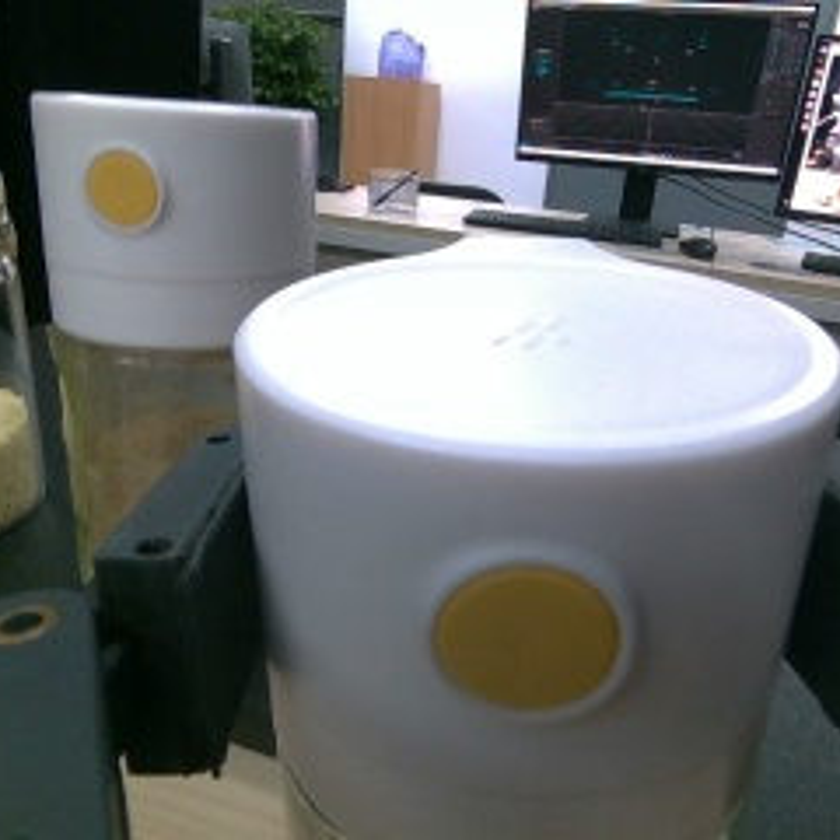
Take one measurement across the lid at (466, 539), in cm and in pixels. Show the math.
Physical span ≈ 5.2 cm
Edge pixels: (257, 539), (810, 539)
Span in pixels = 810 − 257 = 553 px
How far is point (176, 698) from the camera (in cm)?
7.1
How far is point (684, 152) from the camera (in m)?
1.680
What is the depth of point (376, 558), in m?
0.063
